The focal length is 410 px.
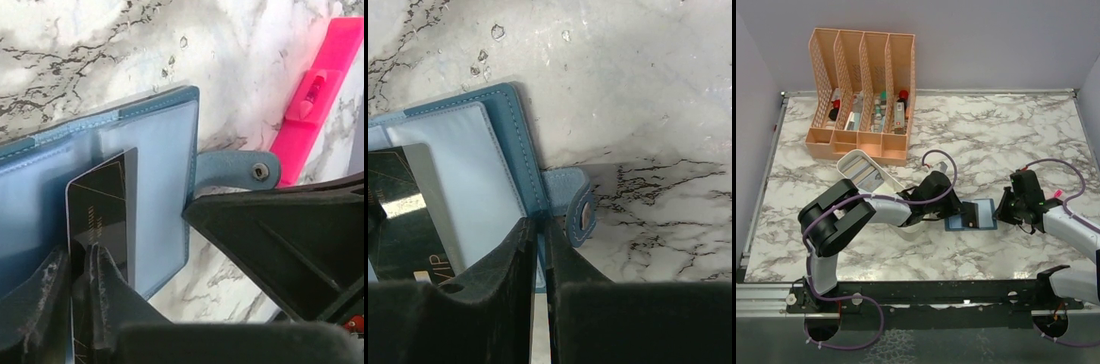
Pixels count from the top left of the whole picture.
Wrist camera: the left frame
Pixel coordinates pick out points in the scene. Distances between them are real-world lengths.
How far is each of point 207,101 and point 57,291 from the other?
0.156 m

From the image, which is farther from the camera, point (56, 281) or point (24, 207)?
point (24, 207)

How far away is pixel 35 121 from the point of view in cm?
13.4

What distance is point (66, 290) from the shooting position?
0.109m

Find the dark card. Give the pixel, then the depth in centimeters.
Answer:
(103,203), 15.1 centimeters

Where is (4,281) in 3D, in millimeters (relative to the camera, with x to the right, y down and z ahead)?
(-58, 33, 124)

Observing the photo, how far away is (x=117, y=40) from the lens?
0.523ft

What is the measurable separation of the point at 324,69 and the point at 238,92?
4.79 inches

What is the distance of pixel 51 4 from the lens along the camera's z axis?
13.0 cm

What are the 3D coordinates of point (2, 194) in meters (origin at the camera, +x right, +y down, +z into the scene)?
(-0.055, 0.004, 0.118)

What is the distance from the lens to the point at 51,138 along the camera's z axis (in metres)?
0.137

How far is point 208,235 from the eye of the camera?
215 millimetres

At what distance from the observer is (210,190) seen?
0.809ft

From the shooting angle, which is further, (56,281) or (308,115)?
(308,115)

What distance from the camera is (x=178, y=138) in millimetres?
200

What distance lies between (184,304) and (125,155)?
0.137m

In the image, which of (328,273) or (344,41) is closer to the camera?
(328,273)

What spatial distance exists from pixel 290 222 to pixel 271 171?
0.126ft
